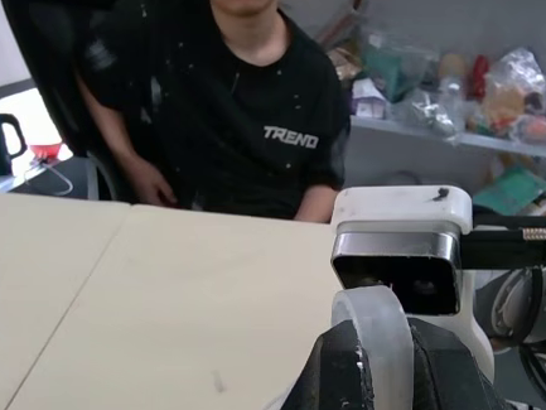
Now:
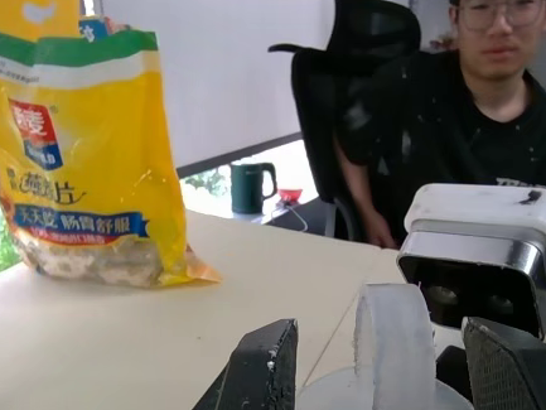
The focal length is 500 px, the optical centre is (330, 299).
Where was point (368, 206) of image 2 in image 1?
[131, 158]
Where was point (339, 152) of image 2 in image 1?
[88, 95]
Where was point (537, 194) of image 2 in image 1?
moved
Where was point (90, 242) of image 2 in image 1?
out of view
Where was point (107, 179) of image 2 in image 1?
out of view
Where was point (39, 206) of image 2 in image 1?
out of view
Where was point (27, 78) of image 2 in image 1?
out of view
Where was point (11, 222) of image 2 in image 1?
out of view
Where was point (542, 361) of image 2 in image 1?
on the gripper
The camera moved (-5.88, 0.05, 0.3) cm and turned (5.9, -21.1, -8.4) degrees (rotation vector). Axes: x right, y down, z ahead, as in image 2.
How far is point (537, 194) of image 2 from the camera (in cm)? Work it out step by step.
Same point in image 1: it moved, so can't triangulate
Estimated depth ≈ 13.4 cm
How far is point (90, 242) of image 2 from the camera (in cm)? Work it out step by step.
Same point in image 1: out of view, so can't triangulate
Estimated depth ≈ 49.1 cm
